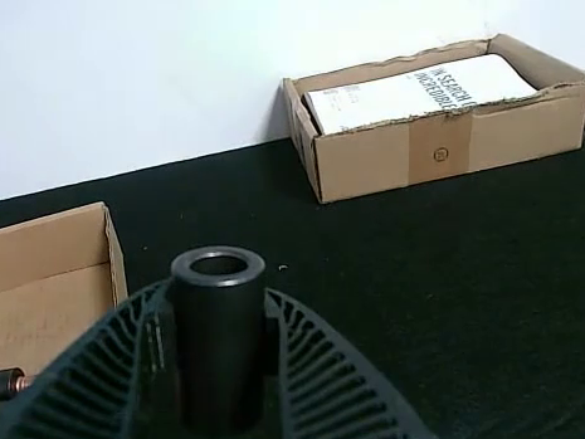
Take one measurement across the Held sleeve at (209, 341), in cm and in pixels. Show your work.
Physical span ≈ 1.9 cm
Edge pixels: (178, 341), (263, 341)
Span in the image = 263 - 178 = 85 px
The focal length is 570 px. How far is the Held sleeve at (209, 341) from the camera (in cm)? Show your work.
Depth = focal length · physical span / span in the image = 570 · 1.9 / 85 = 12.7 cm
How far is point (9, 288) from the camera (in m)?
0.370
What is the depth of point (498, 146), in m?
0.383
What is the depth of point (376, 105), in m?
0.417
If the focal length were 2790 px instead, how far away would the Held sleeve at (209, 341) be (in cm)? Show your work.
Depth = focal length · physical span / span in the image = 2790 · 1.9 / 85 = 62.4 cm
